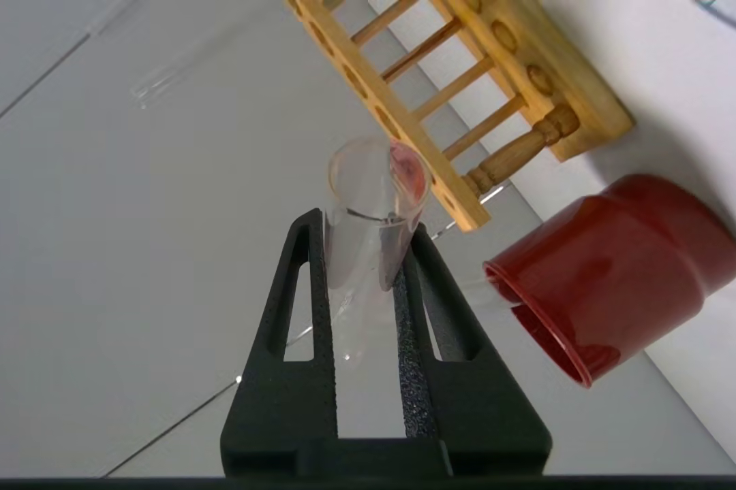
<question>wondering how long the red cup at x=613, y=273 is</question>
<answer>around 0.114 metres</answer>
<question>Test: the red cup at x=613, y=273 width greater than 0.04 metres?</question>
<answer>yes</answer>
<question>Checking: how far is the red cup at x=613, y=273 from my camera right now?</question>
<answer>0.205 metres.</answer>
